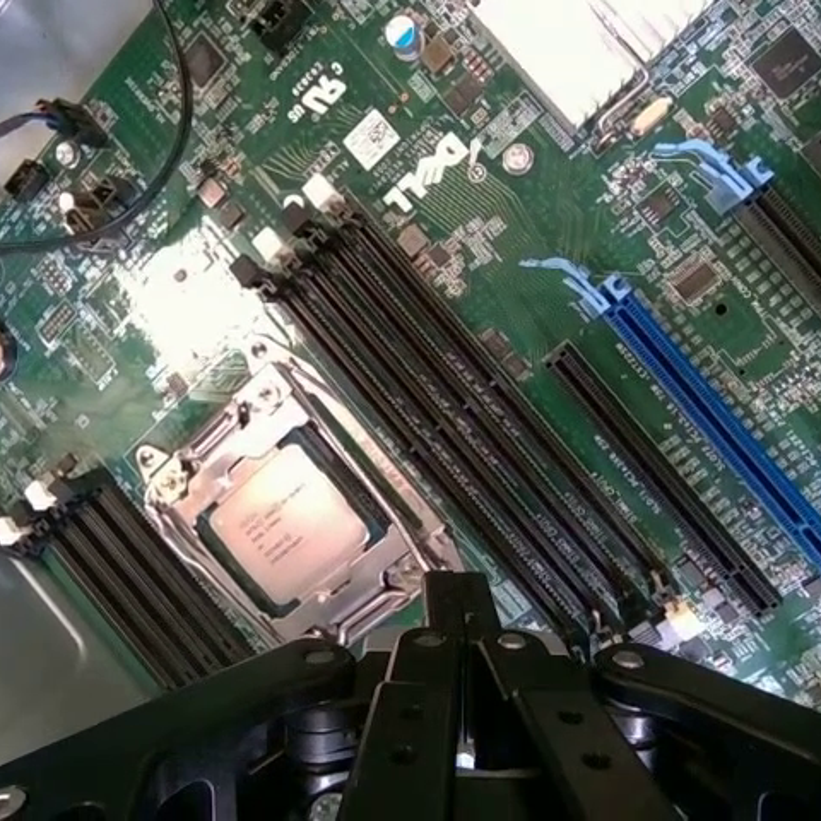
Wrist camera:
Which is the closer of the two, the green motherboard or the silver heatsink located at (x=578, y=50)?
the silver heatsink
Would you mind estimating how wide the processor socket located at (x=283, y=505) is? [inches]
3.2 inches
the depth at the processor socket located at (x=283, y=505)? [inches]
8.1 inches
